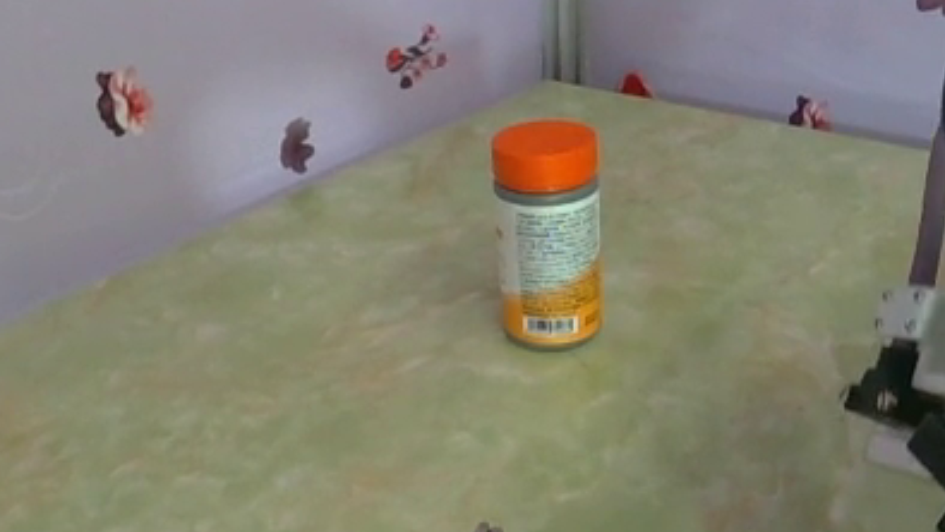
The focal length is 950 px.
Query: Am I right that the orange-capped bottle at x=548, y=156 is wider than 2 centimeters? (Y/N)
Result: Y
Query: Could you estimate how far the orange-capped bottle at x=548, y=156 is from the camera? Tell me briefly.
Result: Approximately 44.0 centimeters.
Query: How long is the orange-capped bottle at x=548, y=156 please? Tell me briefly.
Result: About 11.5 centimeters, I think.
